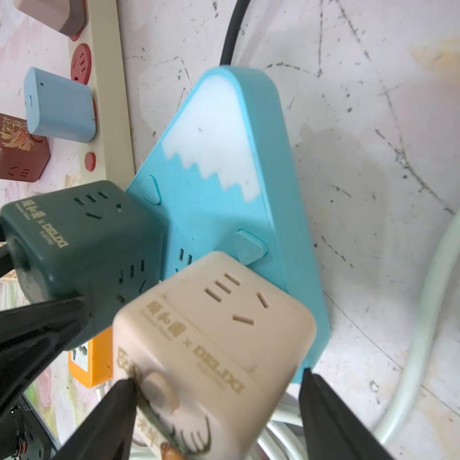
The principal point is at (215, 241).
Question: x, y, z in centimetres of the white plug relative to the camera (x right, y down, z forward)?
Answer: [0.0, 3.0, 8.7]

